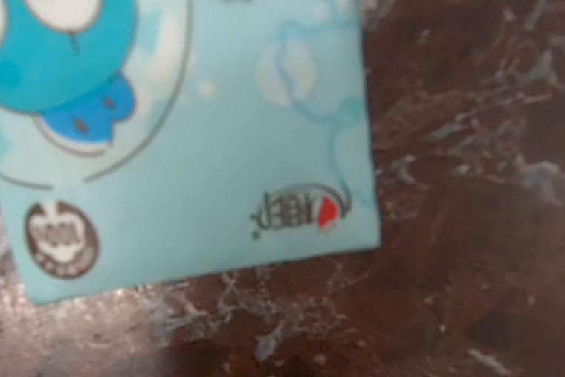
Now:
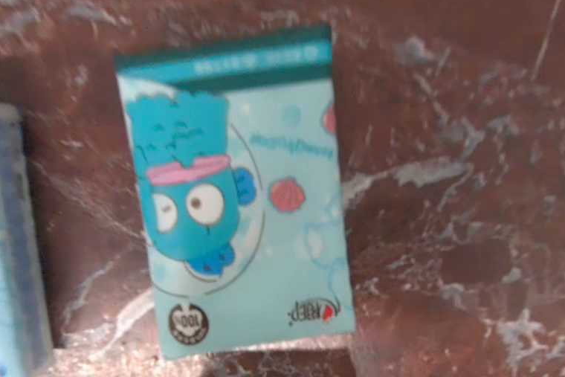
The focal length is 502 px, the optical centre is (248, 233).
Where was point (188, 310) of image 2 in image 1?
[56, 214]
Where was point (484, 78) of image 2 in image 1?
out of view
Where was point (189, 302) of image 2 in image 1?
[55, 198]
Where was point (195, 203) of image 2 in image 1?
out of view
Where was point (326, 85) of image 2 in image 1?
out of view
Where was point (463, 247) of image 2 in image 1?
out of view
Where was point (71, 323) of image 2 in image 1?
out of view
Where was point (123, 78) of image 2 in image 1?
out of view
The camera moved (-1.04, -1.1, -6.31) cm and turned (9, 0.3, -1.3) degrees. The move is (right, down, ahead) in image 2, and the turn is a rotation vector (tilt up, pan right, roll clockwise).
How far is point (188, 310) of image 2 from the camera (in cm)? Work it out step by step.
Same point in image 1: (56, 214)
Lens distortion: small
Corrected for the turn = (56, 214) rotated by (-9, -0.3, 1.3) degrees = (51, 289)
Disparity in x = 51 - 188 = -137 px
Pixels from centre = 51 - 248 = -197 px
Depth = (focal length * move right - pixels from centre * move ahead) / disparity = (502 * (-1.04) - (-197) * (-6.31)) / (-137) = (-522.08 - 1243.07) / (-137) = -1765.15 / (-137) = 12.9 cm
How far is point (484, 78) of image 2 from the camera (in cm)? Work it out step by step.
Same point in image 1: out of view, so can't triangulate
Depth: about 14.3 cm
